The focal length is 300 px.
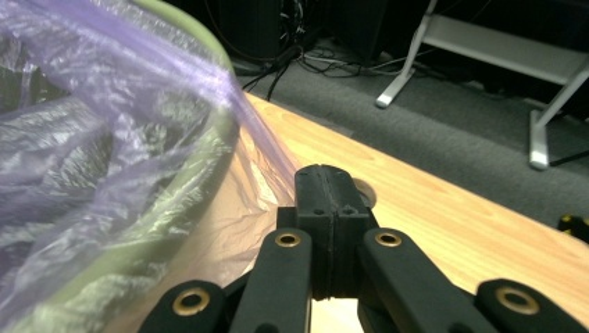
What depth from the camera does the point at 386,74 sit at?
1862 millimetres

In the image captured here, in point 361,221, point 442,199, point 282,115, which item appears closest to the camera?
point 361,221

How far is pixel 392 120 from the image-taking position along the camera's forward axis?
154.2 cm

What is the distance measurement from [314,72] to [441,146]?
0.827 m

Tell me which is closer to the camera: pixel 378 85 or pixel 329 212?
pixel 329 212

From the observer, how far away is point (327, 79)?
1.754m

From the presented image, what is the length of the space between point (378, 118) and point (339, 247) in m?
1.548

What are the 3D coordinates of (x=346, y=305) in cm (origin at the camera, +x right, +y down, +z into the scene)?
(4.5, 11.6, 25.1)

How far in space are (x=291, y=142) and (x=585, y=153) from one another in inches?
63.97

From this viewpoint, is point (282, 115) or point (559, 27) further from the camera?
point (559, 27)

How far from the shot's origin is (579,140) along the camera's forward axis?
1552mm

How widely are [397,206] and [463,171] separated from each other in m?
1.191

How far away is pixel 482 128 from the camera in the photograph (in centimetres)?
156.7

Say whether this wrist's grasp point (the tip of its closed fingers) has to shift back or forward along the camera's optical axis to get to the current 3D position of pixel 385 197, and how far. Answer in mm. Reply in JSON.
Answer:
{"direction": "forward", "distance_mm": 224}

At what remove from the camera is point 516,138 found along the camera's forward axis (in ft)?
5.042

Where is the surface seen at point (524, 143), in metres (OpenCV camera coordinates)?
(1.165, -0.121, 1.507)

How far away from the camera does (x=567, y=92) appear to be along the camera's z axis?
4.714ft

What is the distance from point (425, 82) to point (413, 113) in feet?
1.193

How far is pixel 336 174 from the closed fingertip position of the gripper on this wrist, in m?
0.010

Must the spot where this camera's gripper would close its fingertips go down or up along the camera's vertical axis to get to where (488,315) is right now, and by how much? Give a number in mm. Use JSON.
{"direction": "down", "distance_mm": 18}

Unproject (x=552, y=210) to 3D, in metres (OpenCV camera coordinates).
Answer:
(1.058, 0.175, 1.222)

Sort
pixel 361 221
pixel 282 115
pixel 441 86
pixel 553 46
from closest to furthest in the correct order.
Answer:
1. pixel 361 221
2. pixel 282 115
3. pixel 553 46
4. pixel 441 86

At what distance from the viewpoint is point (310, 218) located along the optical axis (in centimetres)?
8.0

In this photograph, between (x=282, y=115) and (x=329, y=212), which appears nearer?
(x=329, y=212)

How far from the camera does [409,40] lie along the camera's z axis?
5.813 ft

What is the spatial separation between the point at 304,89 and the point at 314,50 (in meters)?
0.465

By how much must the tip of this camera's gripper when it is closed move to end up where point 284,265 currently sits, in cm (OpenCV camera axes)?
(-1.1, 1.2, -5.0)
